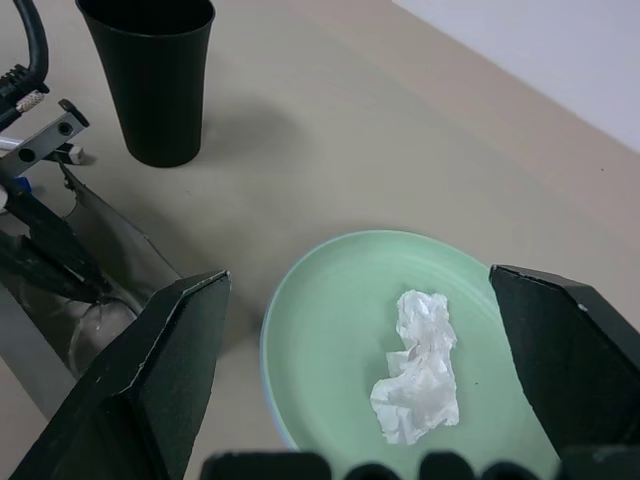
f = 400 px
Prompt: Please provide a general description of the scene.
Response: The view looks down on a pale beige surface holding a light green plate with a crumpled piece of white paper or tissue on it. A black cup stands near the top left, with metal and black hardware and a cable at the left edge. Dark gripper jaws extend into the view from the lower left and the right.

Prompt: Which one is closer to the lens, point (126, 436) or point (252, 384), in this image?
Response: point (126, 436)

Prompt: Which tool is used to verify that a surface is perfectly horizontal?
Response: A spirit level

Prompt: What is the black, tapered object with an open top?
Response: A black cup

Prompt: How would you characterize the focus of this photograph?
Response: The main items on the table are reasonably sharp, while the dark shapes along the bottom edge appear blurred.

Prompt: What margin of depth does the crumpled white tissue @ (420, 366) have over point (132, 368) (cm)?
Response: 18.2

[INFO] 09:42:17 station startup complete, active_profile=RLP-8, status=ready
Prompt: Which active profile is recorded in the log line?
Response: The active profile recorded in the log line is RLP-8.

